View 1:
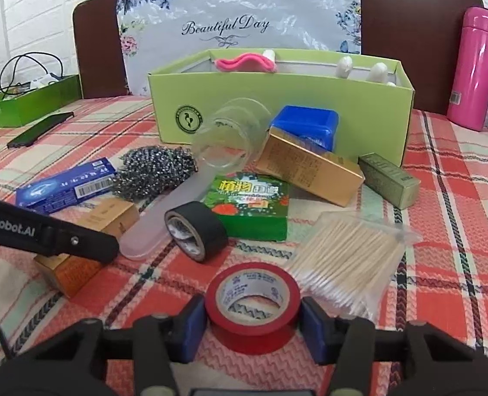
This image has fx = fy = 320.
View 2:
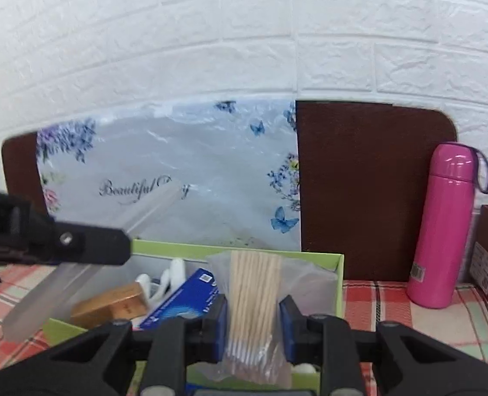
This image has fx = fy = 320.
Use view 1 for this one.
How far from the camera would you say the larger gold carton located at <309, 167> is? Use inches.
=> 9.5
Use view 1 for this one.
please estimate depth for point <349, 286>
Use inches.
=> 6.7
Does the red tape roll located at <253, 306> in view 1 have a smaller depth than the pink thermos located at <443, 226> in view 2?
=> yes
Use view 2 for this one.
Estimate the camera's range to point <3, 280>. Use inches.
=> 18.4
